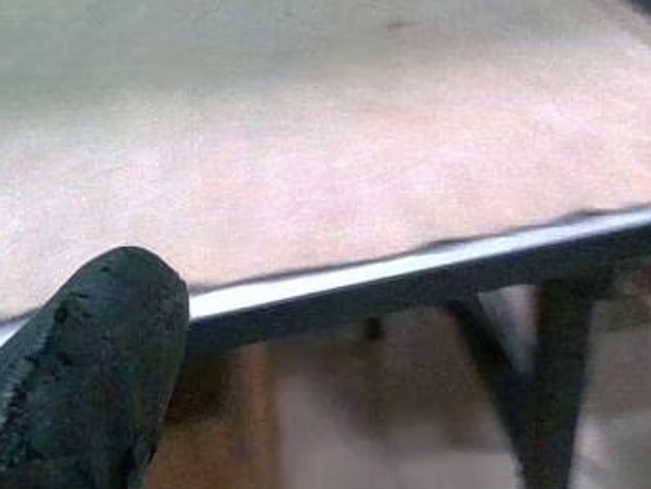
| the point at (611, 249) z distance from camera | 254 millimetres |
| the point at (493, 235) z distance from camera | 258 millimetres |
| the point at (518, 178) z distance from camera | 282 millimetres |
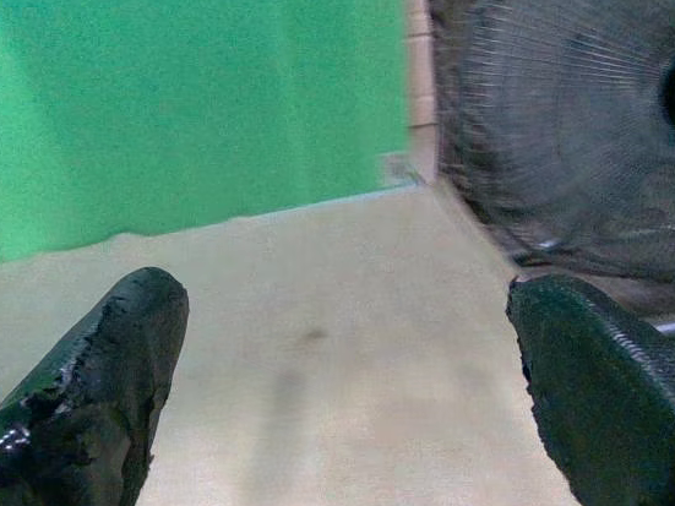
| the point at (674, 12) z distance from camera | 448 millimetres |
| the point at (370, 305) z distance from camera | 287 millimetres |
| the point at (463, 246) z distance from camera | 327 millimetres |
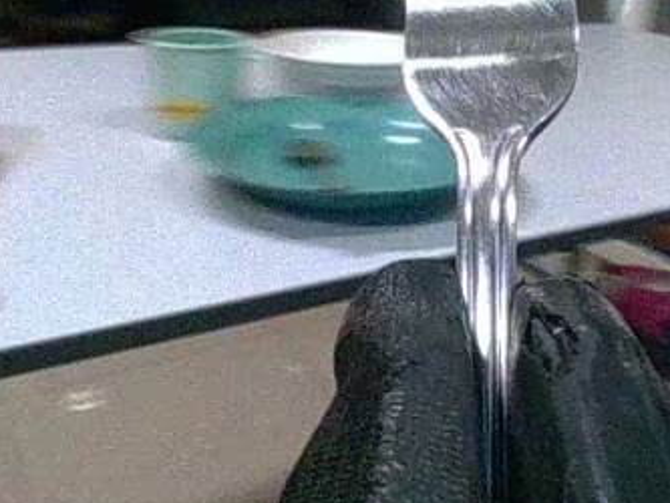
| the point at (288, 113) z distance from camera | 631 millimetres |
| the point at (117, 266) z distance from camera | 459 millimetres |
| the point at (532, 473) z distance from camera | 66 millimetres |
